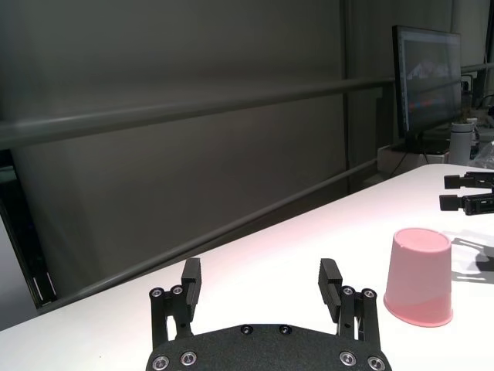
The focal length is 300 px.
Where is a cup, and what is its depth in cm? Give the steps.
Location: (417, 297)
Edge pixels: (417, 228), (417, 325)
Span in pixels = 325 - 228 = 97 px
Real span ≈ 9.9 cm
Depth = focal length * real span / span in pixels = 300 * 9.9 / 97 = 30.6 cm
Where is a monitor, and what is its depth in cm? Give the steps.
Location: (428, 69)
Edge pixels: (426, 30), (427, 128)
Span in pixels = sqrt((427 - 426)^2 + (128 - 30)^2) = 98 px
Real span ≈ 35.9 cm
Depth = focal length * real span / span in pixels = 300 * 35.9 / 98 = 109.9 cm
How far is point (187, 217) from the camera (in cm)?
100.6
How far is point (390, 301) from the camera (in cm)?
32.8
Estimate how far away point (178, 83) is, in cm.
91.9
